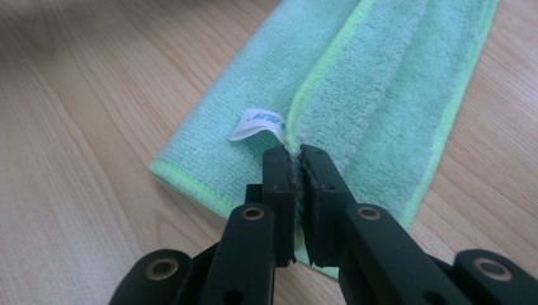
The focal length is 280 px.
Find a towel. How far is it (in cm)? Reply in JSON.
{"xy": [355, 66], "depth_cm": 14.8}
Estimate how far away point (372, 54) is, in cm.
15.4
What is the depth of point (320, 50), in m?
0.167
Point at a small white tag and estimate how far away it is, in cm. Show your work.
Location: (260, 120)
Edge pixels: (238, 124), (285, 126)
Size in the image = √((285 - 238)² + (126 - 124)²) = 47 px
Physical size ≈ 2.3 cm
Distance from the camera = focal length × physical size / size in the image = 280 × 2.3 / 47 = 13.7 cm
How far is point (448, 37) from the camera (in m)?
0.169
